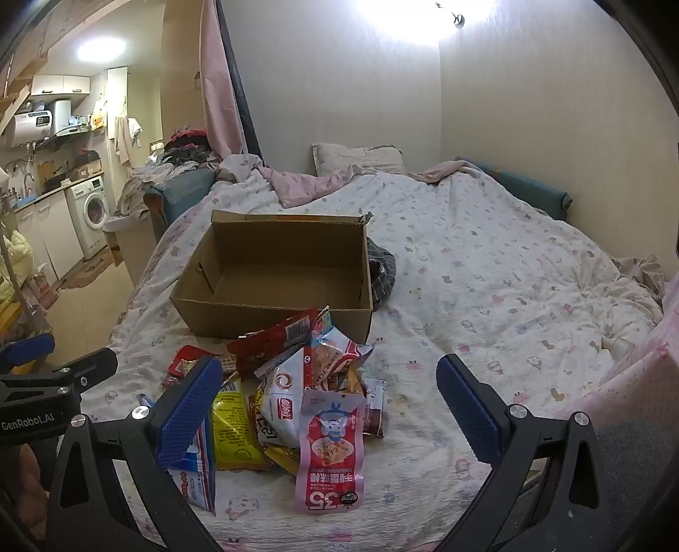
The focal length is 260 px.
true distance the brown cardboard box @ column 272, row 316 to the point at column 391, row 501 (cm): 25
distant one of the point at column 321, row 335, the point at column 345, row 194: point at column 345, row 194
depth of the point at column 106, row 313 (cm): 118
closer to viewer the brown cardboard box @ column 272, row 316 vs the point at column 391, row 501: point at column 391, row 501
